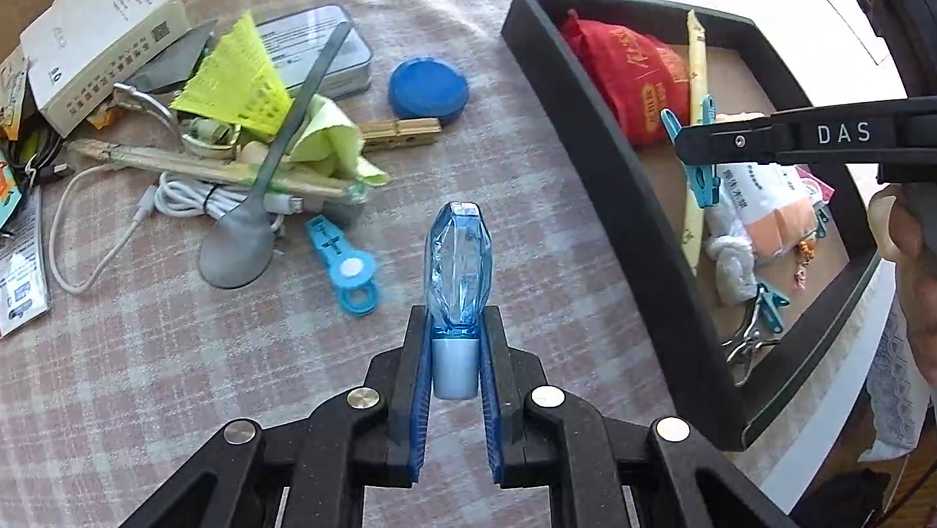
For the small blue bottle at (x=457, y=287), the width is 17 mm.
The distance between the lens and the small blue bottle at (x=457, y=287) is 110 mm.
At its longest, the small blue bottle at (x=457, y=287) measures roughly 56 mm.
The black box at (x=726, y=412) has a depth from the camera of 159 mm.
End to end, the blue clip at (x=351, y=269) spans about 48 mm.
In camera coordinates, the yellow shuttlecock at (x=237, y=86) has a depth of 163 mm.
